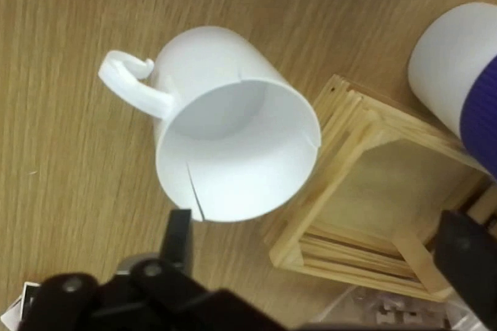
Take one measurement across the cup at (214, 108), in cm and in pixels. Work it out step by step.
True span ≈ 10.0 cm
Opposite edges: (175, 38), (272, 209)
Span in pixels = √((272 − 175)² + (209 − 38)²) = 197 px
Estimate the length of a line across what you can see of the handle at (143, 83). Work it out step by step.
True span ≈ 3.0 cm
Opposite edges: (102, 63), (172, 98)
Span in pixels = √((172 − 102)² + (98 − 63)²) = 78 px
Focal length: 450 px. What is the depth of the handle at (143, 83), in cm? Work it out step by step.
Distance from the camera = focal length × true span / span in pixels = 450 × 3.0 / 78 = 17.3 cm
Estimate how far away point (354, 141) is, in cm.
24.9
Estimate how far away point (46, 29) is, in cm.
21.9
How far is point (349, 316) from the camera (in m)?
0.418
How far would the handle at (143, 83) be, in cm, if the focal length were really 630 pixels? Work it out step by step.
Distance from the camera = focal length × true span / span in pixels = 630 × 3.0 / 78 = 24.2 cm
